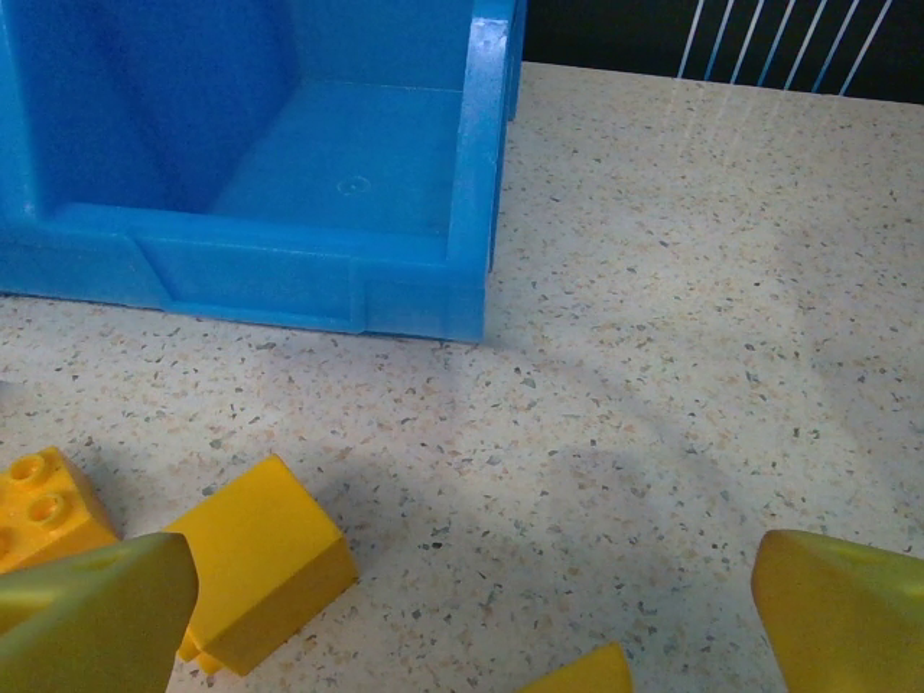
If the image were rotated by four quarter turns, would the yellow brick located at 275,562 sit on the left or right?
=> left
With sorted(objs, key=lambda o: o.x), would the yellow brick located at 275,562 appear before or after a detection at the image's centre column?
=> before
